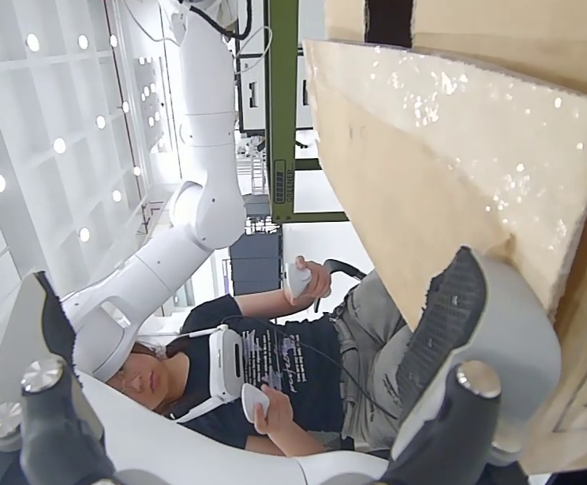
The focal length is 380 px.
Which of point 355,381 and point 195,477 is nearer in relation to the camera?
point 195,477

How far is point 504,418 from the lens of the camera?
81mm

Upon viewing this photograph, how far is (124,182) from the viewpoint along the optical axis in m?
7.18

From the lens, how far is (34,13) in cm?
488.4

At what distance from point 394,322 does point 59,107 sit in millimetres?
6481

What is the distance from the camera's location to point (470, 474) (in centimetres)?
6.5

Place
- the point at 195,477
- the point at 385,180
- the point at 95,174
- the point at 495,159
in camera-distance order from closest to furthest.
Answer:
the point at 495,159 < the point at 385,180 < the point at 195,477 < the point at 95,174

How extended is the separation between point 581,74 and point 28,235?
6229 mm

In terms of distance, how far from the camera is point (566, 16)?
0.08 metres

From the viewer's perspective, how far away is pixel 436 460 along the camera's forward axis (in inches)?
2.55

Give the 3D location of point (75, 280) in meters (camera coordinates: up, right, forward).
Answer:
(-0.626, -3.619, 5.778)

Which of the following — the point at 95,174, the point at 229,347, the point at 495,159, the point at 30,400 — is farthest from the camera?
the point at 95,174

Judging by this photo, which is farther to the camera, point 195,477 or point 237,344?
point 237,344

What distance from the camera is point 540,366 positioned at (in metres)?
0.08

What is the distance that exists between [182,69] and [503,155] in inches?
18.85

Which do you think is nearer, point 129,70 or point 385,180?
point 385,180

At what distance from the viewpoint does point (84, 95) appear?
6058 mm

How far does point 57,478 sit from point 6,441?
0.02m

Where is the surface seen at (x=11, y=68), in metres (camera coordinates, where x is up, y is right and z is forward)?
(2.308, -3.725, 4.505)

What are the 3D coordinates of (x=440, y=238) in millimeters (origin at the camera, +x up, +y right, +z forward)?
(1, 52, 138)

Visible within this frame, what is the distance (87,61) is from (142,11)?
4.868ft

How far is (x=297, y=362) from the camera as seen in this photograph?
84.5 cm

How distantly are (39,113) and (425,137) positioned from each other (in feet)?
21.06
